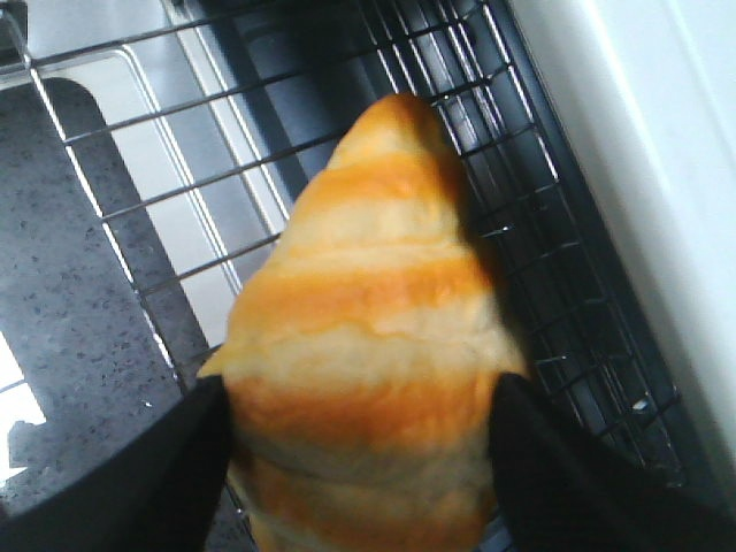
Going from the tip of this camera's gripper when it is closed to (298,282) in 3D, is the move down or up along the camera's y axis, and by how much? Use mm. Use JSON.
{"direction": "up", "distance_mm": 28}

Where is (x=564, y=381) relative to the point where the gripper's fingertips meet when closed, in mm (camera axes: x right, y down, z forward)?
(95, 26, 163)

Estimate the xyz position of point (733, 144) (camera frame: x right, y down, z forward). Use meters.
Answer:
(0.049, -0.016, 0.075)

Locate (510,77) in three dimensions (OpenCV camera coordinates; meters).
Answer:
(0.069, -0.088, 0.269)

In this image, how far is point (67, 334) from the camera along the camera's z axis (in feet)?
0.72

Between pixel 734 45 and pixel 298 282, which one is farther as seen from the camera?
pixel 298 282

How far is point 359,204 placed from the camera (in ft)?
0.38

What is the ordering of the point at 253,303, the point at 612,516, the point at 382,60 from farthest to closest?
1. the point at 382,60
2. the point at 253,303
3. the point at 612,516

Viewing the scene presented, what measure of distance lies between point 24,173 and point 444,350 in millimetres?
190

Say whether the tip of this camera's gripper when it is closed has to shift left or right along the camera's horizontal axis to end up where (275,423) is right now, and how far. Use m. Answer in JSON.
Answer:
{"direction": "left", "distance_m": 0.019}

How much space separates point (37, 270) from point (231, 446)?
148 millimetres

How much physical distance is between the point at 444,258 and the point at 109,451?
6.85 inches

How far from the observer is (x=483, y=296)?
0.361 ft

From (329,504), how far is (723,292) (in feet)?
0.24

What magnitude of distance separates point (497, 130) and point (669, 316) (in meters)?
0.20

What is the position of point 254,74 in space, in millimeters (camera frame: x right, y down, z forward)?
(-45, -76, 230)

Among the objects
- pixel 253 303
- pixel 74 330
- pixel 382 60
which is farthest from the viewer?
pixel 382 60

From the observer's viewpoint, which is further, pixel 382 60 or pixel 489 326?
pixel 382 60

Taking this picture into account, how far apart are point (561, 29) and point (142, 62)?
0.590 ft

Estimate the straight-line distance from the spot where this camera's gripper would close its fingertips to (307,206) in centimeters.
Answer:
4.7

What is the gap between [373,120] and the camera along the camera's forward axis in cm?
12.9

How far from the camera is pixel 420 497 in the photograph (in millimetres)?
106

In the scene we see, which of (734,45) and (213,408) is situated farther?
(213,408)

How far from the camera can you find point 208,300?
239 millimetres

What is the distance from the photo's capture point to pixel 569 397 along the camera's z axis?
278 mm

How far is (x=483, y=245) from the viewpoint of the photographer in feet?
0.40

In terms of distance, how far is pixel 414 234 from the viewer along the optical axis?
0.11 meters
